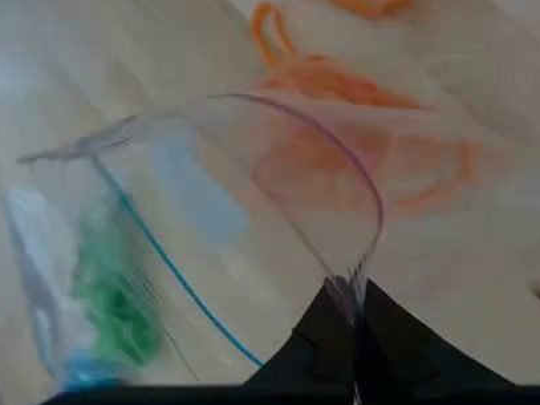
> How far into the scene is the point at (304, 288), counting from the camera?
A) 0.904 metres
B) 0.483 metres
C) 0.138 metres
D) 0.258 metres
D
> Tell which is farther away: the point at (288, 178) or the point at (109, 170).
A) the point at (109, 170)
B) the point at (288, 178)
A
> closer one? the point at (437, 241) / the point at (37, 4)
A) the point at (37, 4)
B) the point at (437, 241)
B
> Could you estimate how far the point at (506, 32) is from the camera?
A) 0.192 metres
B) 0.602 metres
C) 0.340 metres
A
> What's the range from the camera to the point at (124, 290)?
A) 0.325 metres
B) 0.126 metres
C) 0.202 metres
A
> Determine the distance from the point at (109, 170) to the point at (506, 32).
A) 1.353 metres
B) 0.285 metres
C) 2.949 metres
D) 0.621 metres
B
